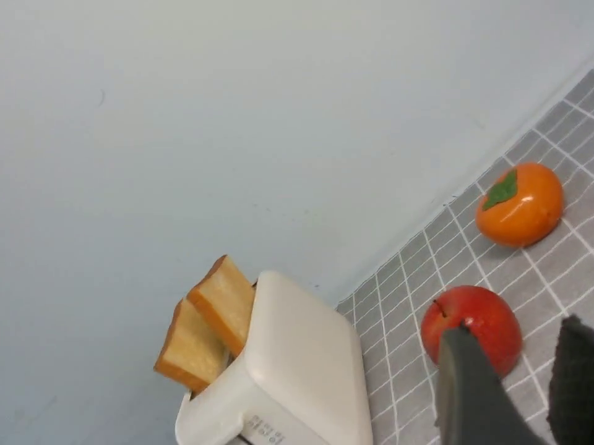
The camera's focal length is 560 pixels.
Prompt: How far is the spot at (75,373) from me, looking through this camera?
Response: 872 mm

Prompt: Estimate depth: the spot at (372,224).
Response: 778 mm

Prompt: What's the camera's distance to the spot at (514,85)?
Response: 696 mm

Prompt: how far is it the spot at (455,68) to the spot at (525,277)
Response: 285 mm

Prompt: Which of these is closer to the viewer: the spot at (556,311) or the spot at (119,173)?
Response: the spot at (556,311)

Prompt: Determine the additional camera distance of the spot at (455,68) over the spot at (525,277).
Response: 154 mm

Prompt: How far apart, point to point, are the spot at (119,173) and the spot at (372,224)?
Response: 348 mm

